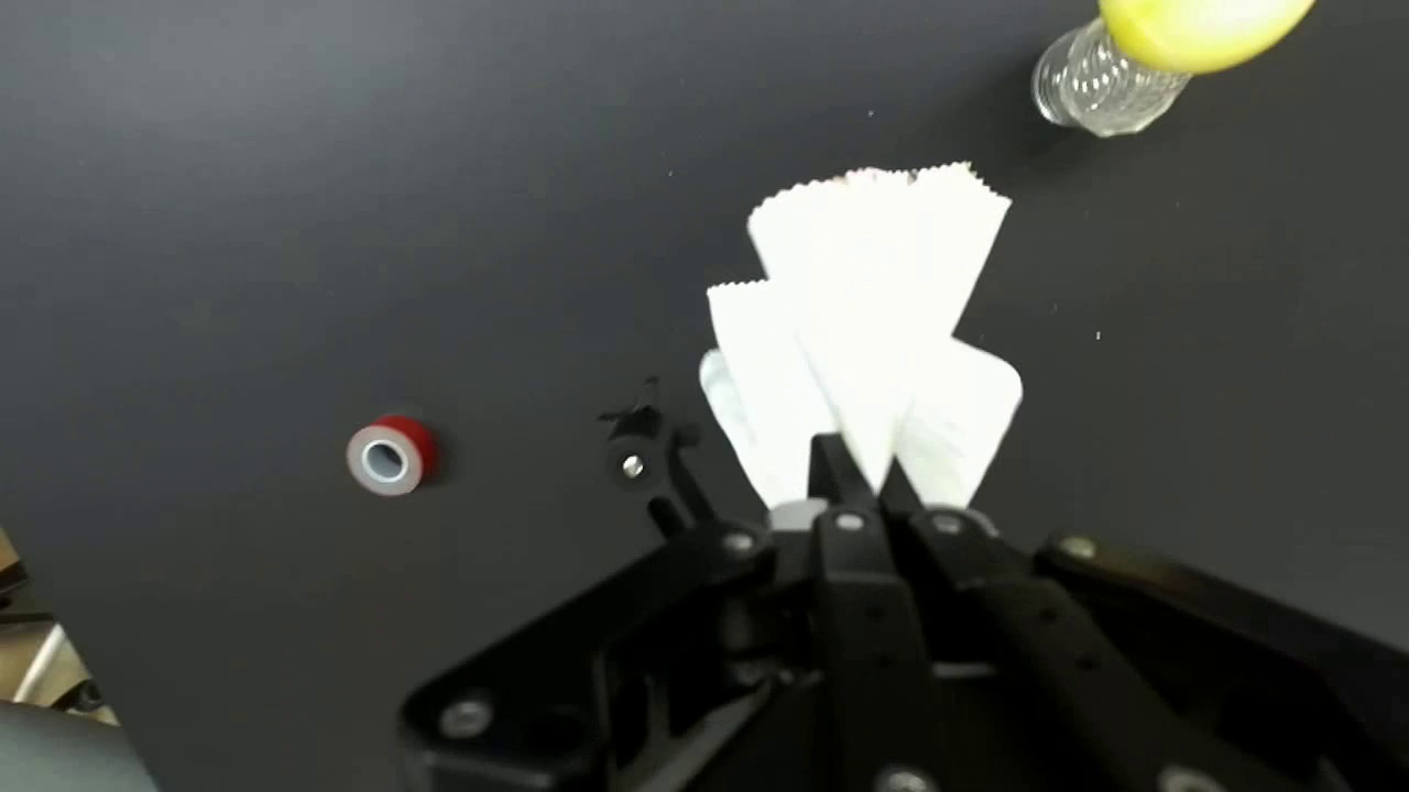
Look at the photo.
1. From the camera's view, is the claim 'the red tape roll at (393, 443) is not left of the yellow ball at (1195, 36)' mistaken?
yes
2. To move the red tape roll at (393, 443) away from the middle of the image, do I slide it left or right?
left
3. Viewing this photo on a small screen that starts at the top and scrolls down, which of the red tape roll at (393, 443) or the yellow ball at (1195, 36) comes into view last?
the red tape roll
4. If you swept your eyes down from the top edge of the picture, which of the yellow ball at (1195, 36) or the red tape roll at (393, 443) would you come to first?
the yellow ball
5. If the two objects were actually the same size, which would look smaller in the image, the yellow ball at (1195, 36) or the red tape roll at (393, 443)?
the red tape roll
